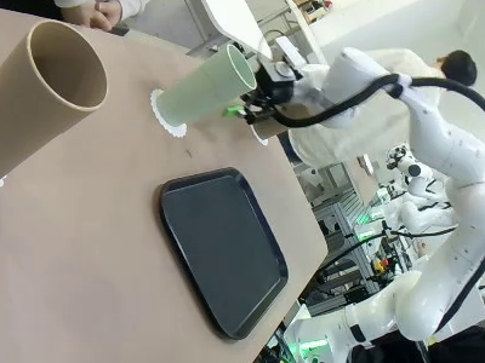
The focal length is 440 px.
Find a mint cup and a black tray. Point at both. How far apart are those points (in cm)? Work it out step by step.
Mint cup: pixel (224, 78), depth ≈ 67.8 cm
Black tray: pixel (216, 226), depth ≈ 73.5 cm
Offset across the image ≈ 24.3 cm
Depth offset = 73.5 − 67.8 = 5.7 cm
Total distance = √(offset across the image² + depth offset²) = √(24.3² + 5.7²) = 25.0 cm
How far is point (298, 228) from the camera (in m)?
1.125
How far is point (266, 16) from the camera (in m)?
3.707
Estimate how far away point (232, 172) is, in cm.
85.5
